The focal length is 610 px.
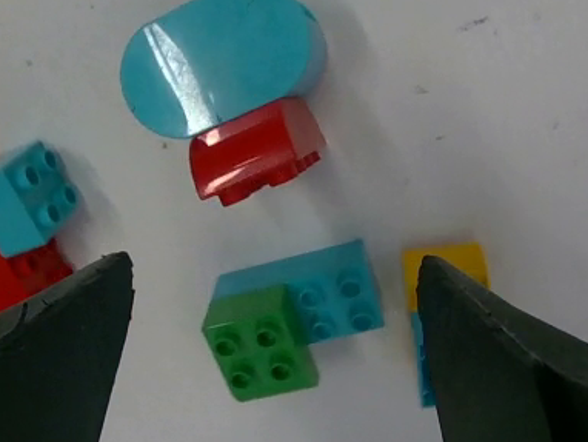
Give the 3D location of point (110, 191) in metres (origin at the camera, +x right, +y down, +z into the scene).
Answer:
(-0.075, -0.012, 0.245)

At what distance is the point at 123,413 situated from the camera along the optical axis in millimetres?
300

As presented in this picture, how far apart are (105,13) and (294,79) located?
81 millimetres

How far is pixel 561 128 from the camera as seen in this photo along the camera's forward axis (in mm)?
222

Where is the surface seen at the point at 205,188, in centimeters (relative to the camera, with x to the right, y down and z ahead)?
(-2.6, -0.9, 17.6)

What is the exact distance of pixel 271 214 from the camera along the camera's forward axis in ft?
0.807

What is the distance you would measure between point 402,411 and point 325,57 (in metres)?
0.172

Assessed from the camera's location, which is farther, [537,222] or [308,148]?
[537,222]

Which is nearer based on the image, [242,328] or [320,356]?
[242,328]

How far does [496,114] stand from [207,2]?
0.113 meters

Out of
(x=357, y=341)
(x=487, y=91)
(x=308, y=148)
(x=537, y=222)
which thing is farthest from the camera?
(x=357, y=341)

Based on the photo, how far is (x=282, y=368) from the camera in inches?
9.17

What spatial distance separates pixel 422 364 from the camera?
221 mm

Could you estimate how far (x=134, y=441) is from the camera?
30.9 cm

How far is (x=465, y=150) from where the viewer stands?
8.99 inches

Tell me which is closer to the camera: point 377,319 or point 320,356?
point 377,319

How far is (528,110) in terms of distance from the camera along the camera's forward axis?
220mm

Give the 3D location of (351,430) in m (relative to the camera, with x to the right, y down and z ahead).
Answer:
(0.028, 0.101, 0.296)

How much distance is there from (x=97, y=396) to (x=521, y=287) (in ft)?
0.612

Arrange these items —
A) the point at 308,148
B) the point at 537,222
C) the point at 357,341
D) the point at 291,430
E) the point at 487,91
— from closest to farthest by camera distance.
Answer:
the point at 308,148
the point at 487,91
the point at 537,222
the point at 357,341
the point at 291,430

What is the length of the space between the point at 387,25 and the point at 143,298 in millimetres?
154

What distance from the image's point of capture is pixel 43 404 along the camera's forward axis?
0.327 ft

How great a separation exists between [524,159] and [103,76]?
16.2 centimetres
